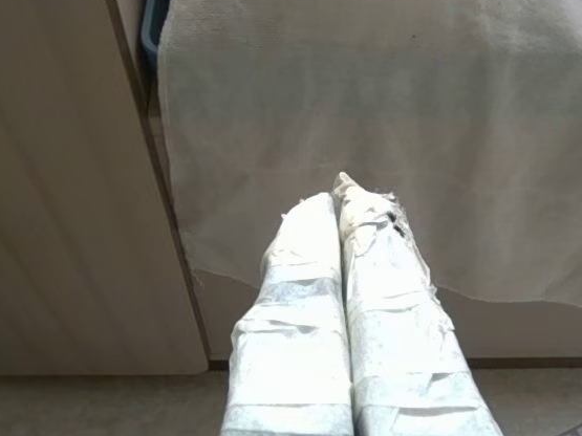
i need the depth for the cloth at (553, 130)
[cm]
It's 38.6 cm away.

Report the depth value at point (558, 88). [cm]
The depth is 36.5 cm.

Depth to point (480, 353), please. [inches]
Around 26.6 in.

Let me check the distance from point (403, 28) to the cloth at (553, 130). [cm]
Close to 11.1 cm.

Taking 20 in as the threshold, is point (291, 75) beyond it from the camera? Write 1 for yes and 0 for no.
0

